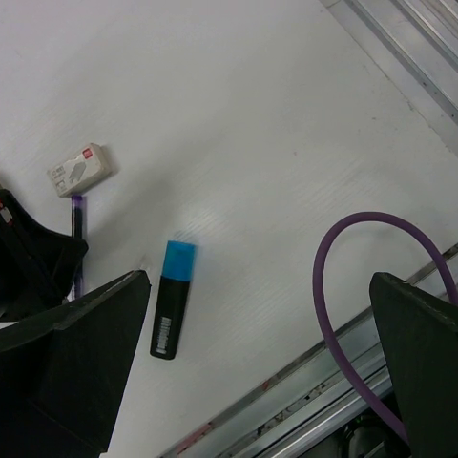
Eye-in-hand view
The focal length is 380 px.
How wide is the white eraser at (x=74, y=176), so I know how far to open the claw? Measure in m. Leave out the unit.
0.031

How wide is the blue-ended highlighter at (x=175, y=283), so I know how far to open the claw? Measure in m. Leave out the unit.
0.026

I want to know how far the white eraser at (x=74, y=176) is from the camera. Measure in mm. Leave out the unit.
350

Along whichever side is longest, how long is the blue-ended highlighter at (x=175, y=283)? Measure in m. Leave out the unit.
0.103

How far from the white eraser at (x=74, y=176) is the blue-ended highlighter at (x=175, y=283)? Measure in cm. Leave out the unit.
14.1

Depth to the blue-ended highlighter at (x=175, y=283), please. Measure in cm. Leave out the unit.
32.7

